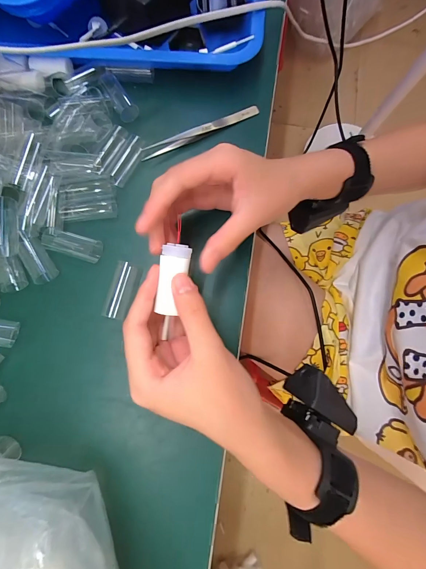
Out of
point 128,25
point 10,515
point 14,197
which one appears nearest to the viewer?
point 10,515

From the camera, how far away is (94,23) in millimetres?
274

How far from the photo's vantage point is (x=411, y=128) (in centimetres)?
30.0

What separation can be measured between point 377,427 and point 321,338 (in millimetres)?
115

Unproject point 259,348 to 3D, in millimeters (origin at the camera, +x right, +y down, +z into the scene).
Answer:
(63, 87, 429)

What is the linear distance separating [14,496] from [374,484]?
0.252 metres

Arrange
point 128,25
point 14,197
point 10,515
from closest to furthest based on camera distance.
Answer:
point 10,515
point 14,197
point 128,25

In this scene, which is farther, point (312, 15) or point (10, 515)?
point (312, 15)

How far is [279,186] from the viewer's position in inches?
8.29

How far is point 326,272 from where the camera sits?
1.525 feet

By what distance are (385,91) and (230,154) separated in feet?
5.474

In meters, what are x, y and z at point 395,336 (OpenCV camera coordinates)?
(0.195, 0.053, 0.334)

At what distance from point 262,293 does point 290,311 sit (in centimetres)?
4.5

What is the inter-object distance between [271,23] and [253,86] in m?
0.070

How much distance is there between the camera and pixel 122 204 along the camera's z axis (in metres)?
0.269

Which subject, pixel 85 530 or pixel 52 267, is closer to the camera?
pixel 85 530

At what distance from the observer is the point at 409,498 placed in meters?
0.255

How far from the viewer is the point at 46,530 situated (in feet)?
0.566

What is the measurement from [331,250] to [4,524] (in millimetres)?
454

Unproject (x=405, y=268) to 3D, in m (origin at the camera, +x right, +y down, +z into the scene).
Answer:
(0.212, -0.021, 0.335)

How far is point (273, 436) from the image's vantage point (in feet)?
0.655

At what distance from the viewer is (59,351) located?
0.806ft
